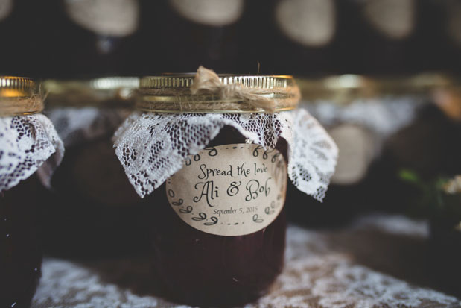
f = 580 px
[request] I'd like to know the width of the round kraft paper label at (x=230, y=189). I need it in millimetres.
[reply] 54 millimetres
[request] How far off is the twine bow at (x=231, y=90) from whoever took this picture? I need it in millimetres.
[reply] 254 millimetres
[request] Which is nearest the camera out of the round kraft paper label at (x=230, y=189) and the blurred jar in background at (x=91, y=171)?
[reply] the round kraft paper label
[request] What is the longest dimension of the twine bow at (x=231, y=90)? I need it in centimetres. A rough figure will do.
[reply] 4 centimetres
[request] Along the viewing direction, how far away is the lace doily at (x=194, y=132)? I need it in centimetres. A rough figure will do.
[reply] 25 centimetres
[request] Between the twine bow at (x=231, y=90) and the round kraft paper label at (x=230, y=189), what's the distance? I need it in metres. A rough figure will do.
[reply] 0.05 metres
